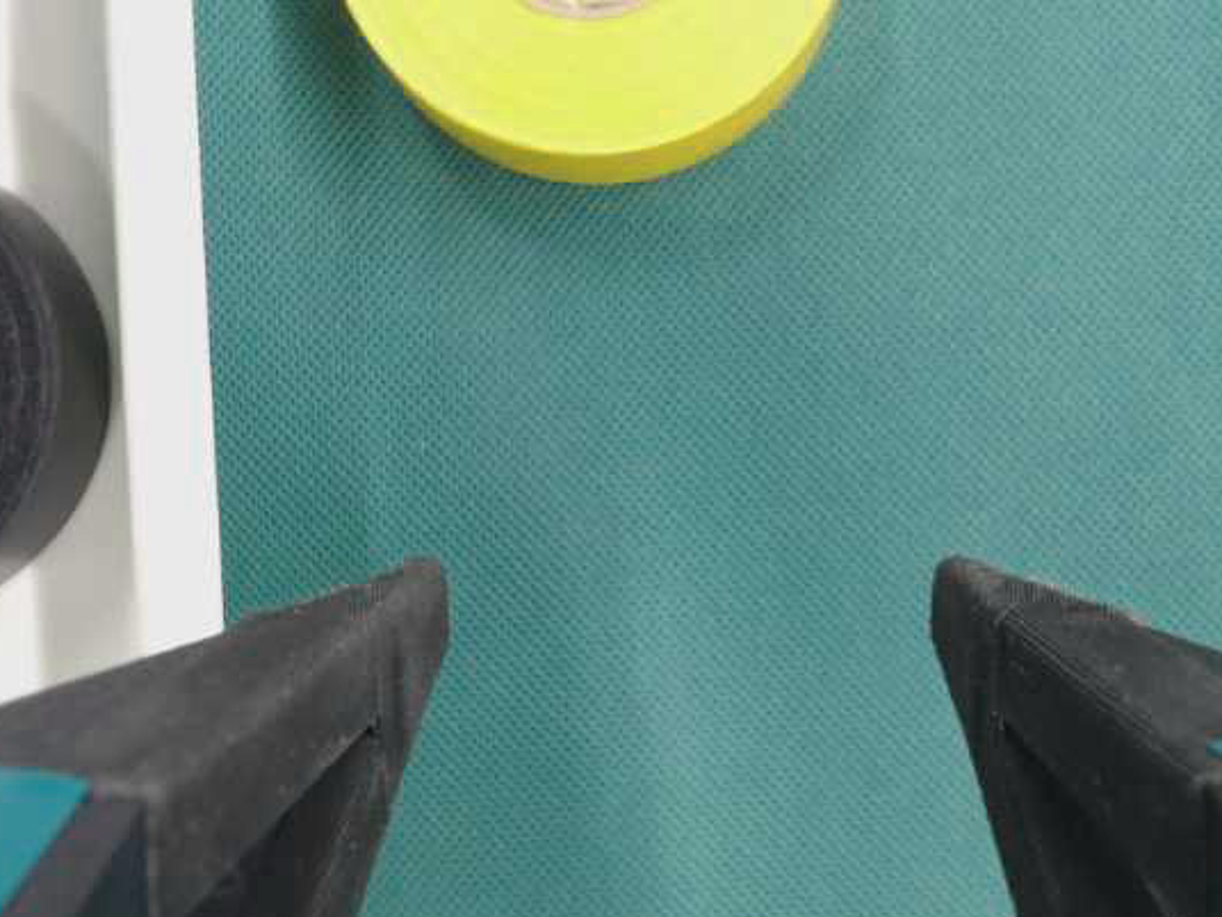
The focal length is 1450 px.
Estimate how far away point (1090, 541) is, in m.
0.216
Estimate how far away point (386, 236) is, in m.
0.218
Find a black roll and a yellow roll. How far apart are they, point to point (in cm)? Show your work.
Black roll: at (1, 391), depth ≈ 19.4 cm
Yellow roll: at (591, 80), depth ≈ 19.9 cm
Difference across the image ≈ 9.0 cm
Depth difference = 19.9 − 19.4 = 0.5 cm
Straight-line distance = √(difference across the image² + depth difference²) = √(9.0² + 0.5²) = 9.0 cm
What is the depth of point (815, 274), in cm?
21.7
